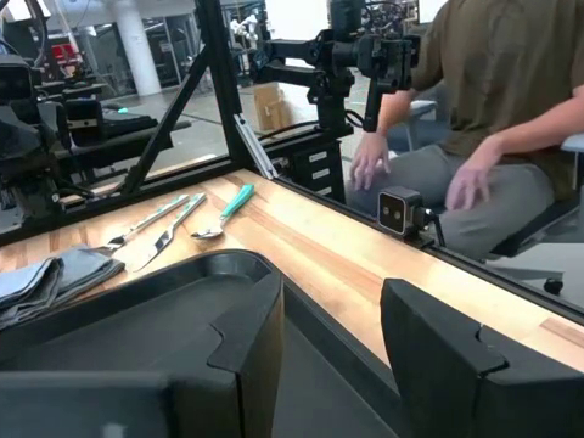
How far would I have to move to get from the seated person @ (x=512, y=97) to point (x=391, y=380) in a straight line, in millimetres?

756 mm

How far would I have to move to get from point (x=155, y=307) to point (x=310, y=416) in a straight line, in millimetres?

214 mm

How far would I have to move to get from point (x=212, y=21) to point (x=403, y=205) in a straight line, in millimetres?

485 mm

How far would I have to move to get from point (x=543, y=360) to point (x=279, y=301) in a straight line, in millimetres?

51 mm

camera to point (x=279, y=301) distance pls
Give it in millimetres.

89 mm

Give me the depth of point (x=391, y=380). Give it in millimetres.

246 mm

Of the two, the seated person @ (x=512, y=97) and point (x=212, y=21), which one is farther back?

The seated person @ (x=512, y=97)

